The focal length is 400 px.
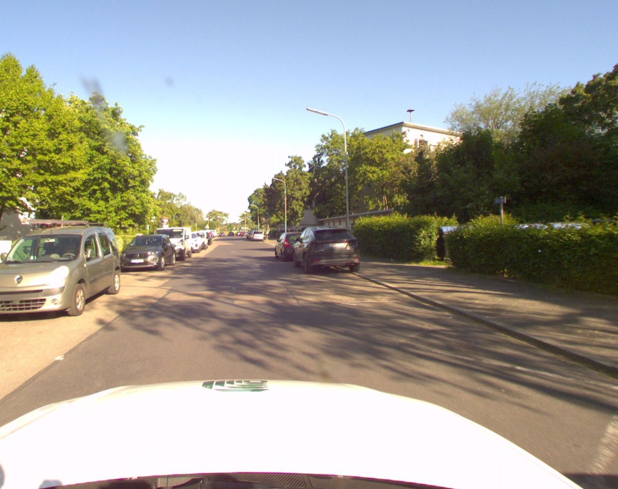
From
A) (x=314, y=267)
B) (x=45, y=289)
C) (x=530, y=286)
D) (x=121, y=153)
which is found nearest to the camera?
(x=45, y=289)

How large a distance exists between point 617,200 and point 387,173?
2897 cm

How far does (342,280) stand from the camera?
512 inches

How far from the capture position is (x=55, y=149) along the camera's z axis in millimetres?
16918

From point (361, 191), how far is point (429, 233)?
40.3m

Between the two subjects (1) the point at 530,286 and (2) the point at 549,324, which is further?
(1) the point at 530,286

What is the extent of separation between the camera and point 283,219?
78779 millimetres

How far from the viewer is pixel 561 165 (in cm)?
1988

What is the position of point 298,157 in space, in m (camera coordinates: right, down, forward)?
(-2.14, -13.31, 62.29)

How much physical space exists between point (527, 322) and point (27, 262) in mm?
9543

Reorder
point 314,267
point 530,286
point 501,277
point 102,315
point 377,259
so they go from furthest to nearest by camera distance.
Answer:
point 377,259
point 314,267
point 501,277
point 530,286
point 102,315

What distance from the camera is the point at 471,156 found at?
25391 millimetres

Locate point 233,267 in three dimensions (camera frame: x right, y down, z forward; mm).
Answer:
(-3455, 1012, 17629)

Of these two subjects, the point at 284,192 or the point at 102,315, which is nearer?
the point at 102,315

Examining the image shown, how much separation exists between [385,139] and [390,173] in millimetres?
6445

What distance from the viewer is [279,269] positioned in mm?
16294

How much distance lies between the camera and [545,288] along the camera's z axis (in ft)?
33.6

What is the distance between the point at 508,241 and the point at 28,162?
19.8 metres

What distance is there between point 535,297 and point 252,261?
1392 cm

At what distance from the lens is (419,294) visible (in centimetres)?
989

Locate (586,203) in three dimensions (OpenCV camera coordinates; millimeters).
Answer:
(12166, -1913, 21055)

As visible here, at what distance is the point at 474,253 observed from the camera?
13.2 meters

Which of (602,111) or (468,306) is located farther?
(602,111)
